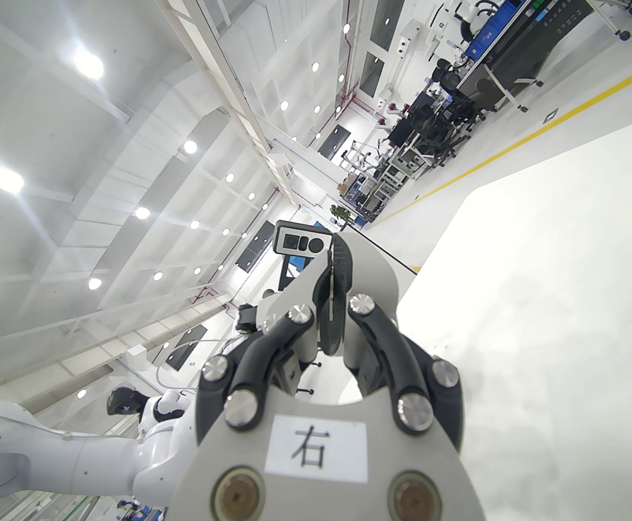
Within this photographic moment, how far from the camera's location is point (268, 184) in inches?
265.85

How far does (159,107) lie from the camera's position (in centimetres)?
294.0

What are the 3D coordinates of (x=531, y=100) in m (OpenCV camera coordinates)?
(2.254, -1.455, 2.236)

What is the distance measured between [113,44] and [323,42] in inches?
173.18

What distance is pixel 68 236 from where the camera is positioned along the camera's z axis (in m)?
2.841

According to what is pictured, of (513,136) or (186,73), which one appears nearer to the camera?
(513,136)

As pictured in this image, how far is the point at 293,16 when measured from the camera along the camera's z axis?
3.923 meters

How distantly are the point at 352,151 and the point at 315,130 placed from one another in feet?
4.053

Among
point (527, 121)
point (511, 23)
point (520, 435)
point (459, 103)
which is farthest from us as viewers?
point (459, 103)

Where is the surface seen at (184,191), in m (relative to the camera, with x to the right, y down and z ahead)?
(-2.327, -0.936, 4.234)

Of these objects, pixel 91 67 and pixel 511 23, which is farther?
pixel 91 67

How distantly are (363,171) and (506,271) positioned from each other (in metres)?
6.231

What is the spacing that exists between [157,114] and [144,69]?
503 mm

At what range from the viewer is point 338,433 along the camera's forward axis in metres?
0.054

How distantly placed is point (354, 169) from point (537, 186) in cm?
635.7

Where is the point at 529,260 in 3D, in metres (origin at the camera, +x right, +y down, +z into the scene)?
(0.267, 0.022, 0.275)

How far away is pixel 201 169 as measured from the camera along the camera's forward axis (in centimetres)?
431.7

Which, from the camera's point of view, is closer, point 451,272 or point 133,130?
point 451,272

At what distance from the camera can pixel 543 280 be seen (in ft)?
0.783

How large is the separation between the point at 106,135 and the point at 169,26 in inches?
59.55

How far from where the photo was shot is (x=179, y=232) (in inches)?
185.02

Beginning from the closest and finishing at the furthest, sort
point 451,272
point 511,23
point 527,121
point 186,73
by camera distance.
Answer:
point 451,272
point 511,23
point 527,121
point 186,73

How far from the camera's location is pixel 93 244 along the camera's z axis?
3.233 metres
